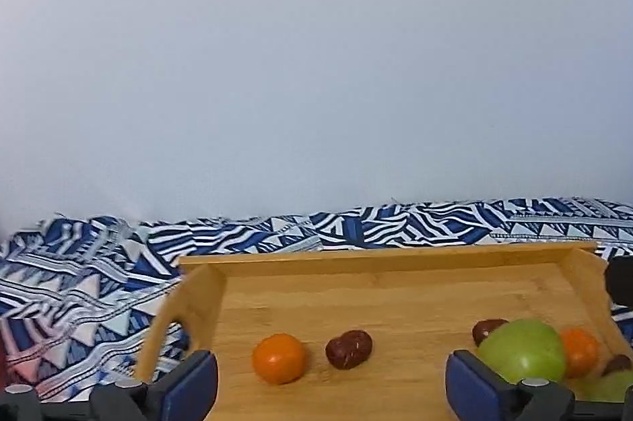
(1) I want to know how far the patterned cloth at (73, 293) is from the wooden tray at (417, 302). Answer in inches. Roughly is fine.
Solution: 12 inches
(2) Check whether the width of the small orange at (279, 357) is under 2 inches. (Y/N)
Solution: Y
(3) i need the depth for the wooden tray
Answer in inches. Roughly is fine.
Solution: 15 inches
